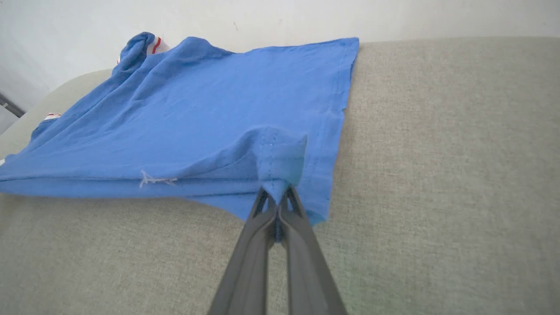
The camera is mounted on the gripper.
- What's the length of the vector from the spot at 68,264 to the spot at 400,53 in meters?
- 0.413 m
- In this picture, how far from the camera is the spot at 462,21 in meters?
- 0.363 m
- Checking: how far is the spot at 247,24 from my camera right now in meters?
- 0.481 m
- I need to know: is the spot at 95,104 over 0.1 m from the camera?
- yes
